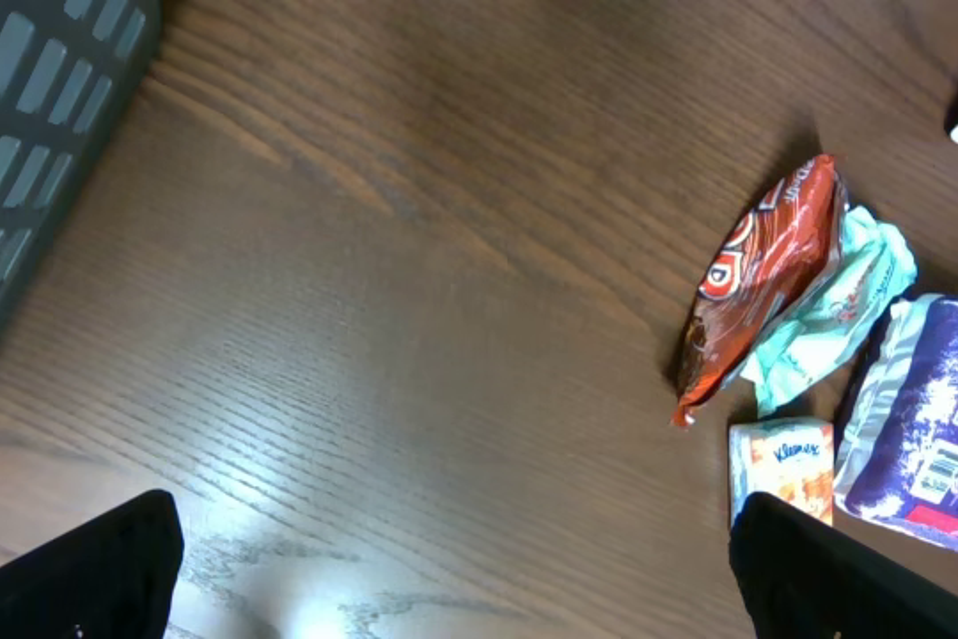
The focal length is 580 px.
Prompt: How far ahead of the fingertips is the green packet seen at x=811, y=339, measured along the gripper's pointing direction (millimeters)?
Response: 196 mm.

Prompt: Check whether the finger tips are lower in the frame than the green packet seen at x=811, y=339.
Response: Yep.

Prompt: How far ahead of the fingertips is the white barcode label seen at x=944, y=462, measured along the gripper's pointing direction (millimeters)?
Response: 168 mm.

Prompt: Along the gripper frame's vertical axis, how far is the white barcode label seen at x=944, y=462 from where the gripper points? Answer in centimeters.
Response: Down: 12.8 cm.

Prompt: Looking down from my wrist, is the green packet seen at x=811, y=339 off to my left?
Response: Nope.

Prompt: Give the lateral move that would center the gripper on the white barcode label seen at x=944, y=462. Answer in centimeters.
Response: Right: 26.0 cm.

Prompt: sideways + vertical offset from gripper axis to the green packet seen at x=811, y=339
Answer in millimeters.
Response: Right: 188 mm, down: 70 mm.

